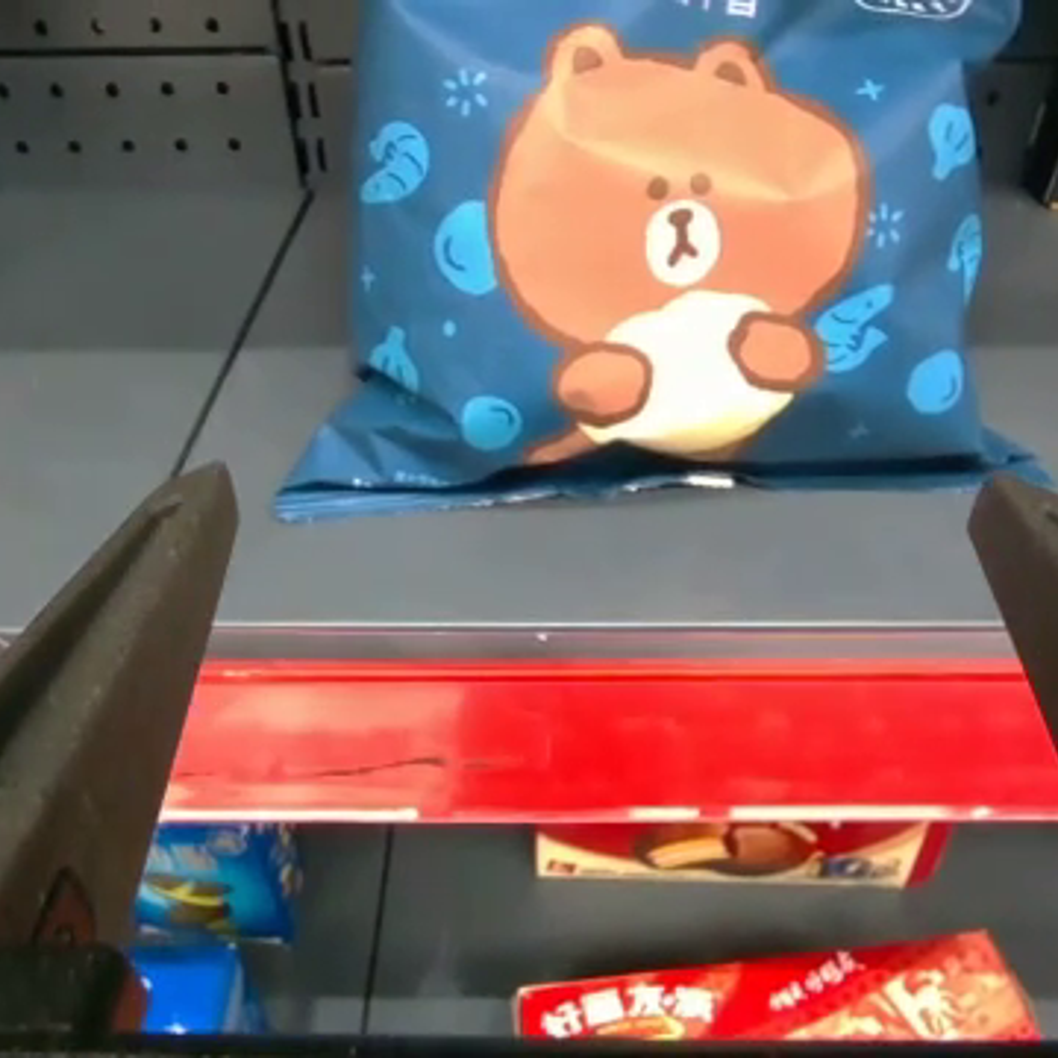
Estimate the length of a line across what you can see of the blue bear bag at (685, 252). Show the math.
Actual span ~ 15.8 cm
Endpoints: (358, 259), (983, 247)
Span in pixels = sqrt((983 - 358)**2 + (259 - 247)**2) = 625 px
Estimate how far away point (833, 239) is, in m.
0.23
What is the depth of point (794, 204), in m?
0.22
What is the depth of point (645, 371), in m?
0.23
